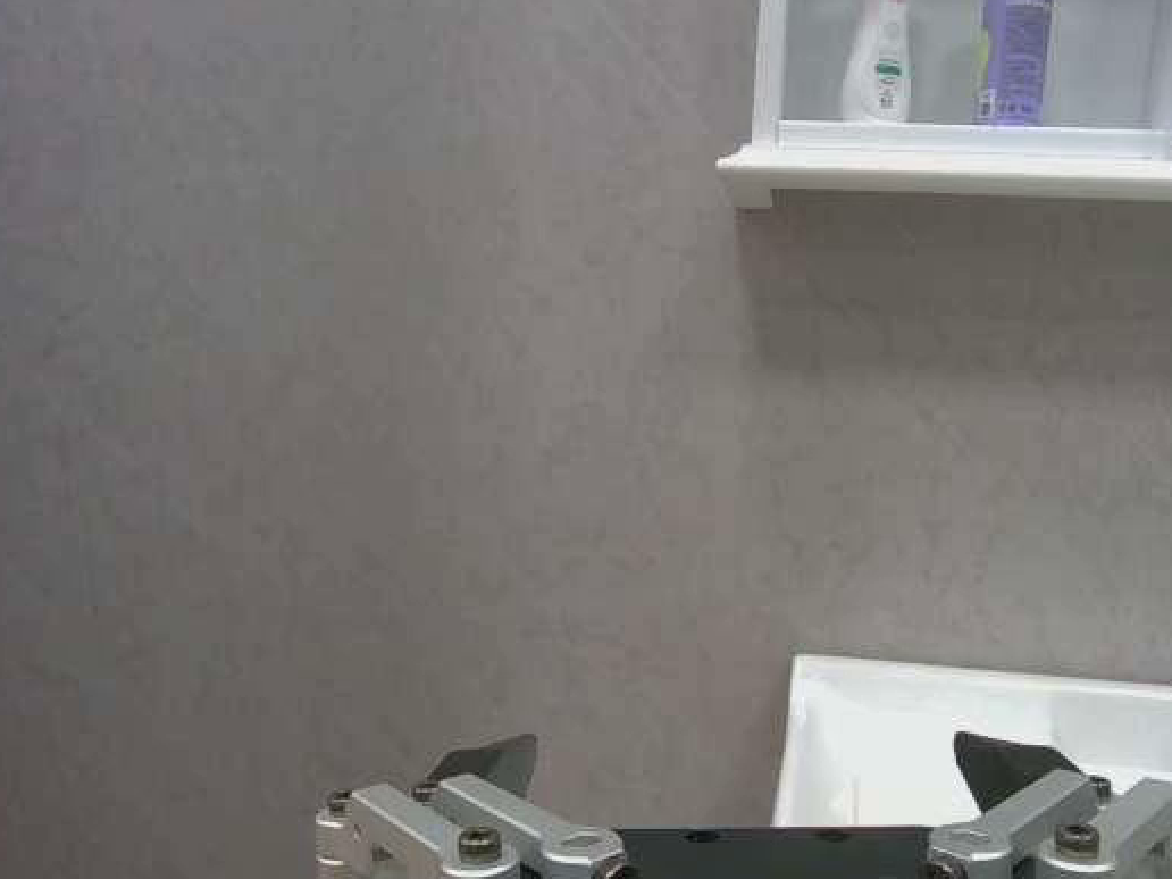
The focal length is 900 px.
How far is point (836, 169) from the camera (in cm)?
57.0
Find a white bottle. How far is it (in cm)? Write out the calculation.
Location: (875, 85)
Edges: (853, 54), (910, 55)
Size in the image = √((910 − 853)² + (55 − 54)²) = 57 px
Physical size ≈ 3.9 cm
Distance = focal length × physical size ÷ size in the image = 900 × 3.9 ÷ 57 = 61.6 cm
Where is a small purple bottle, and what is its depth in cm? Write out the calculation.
Location: (1007, 67)
Edges: (982, 53), (1045, 59)
Size in the image = √((1045 − 982)² + (59 − 53)²) = 63 px
Physical size ≈ 4.2 cm
Distance = focal length × physical size ÷ size in the image = 900 × 4.2 ÷ 63 = 60.0 cm
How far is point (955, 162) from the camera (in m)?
0.569
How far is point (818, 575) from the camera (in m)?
0.754
